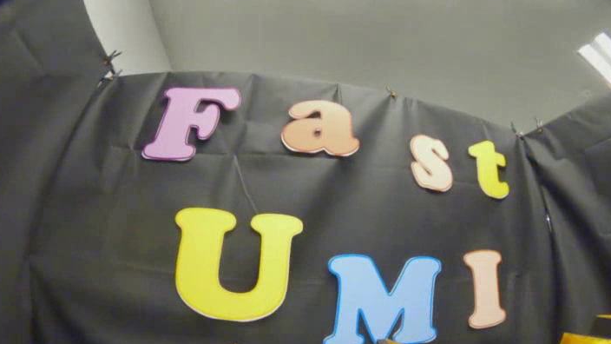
<question>how far apart the point at (178,60) and the point at (161,168)
Answer in cm.</question>
<answer>200.5</answer>
<question>how far apart the point at (205,156) and the point at (448,46)
Answer in cm.</question>
<answer>203.4</answer>
<question>how far apart the point at (500,255) and the point at (233,64)
Answer in cm.</question>
<answer>251.0</answer>
<question>The point at (233,64) vs the point at (205,156), which is nearer the lens?</question>
<answer>point at (205,156)</answer>
<question>Depth of the point at (448,46) from the viewer in cm?</question>
<answer>178.3</answer>
<question>what is distance of the point at (161,168) to the camera
Answer in cm.</question>
<answer>78.9</answer>
<question>Give me the range from the camera to the point at (178,60). Answer in cm.</question>
<answer>221.9</answer>
<question>distance camera the point at (500,255)
Answer in cm.</question>
<answer>80.9</answer>
